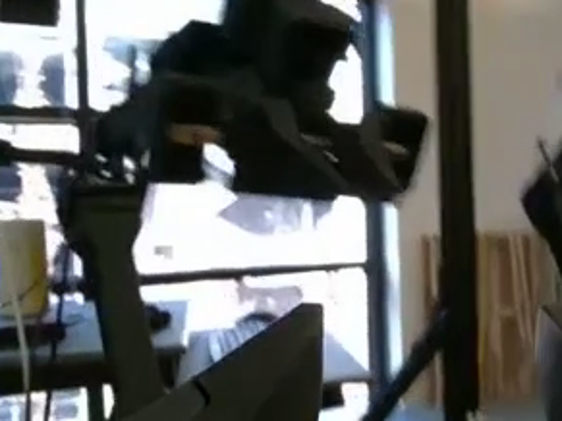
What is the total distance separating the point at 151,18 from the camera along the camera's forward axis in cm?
333.1

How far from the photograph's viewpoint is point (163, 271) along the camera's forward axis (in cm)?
342.4

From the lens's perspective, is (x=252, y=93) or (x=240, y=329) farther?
(x=240, y=329)

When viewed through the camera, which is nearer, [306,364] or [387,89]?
[306,364]

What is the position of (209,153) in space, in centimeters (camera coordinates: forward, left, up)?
(37.4, 4.0, 3.3)

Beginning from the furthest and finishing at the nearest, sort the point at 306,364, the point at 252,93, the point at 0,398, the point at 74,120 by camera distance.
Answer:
the point at 74,120, the point at 0,398, the point at 252,93, the point at 306,364

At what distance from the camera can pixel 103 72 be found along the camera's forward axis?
3.266 meters

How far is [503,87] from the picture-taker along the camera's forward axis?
3.341m

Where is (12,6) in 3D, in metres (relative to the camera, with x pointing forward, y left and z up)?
(3.045, 1.202, 0.925)

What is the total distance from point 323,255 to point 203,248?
0.680 meters

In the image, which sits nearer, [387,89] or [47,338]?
[47,338]

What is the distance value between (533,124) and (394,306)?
1294 millimetres

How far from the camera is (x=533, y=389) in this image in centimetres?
355.9

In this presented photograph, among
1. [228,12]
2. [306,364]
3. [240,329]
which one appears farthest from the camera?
[240,329]

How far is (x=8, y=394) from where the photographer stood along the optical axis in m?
1.016

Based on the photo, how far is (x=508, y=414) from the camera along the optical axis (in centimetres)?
332.8

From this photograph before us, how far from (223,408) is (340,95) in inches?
14.27

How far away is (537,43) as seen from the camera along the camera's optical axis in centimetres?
331.9

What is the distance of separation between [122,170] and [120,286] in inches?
4.73

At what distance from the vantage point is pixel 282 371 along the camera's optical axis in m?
0.078

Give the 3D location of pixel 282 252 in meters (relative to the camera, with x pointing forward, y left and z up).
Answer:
(3.579, -0.023, -0.237)

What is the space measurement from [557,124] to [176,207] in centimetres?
214.4

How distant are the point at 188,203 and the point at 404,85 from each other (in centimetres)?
132.4
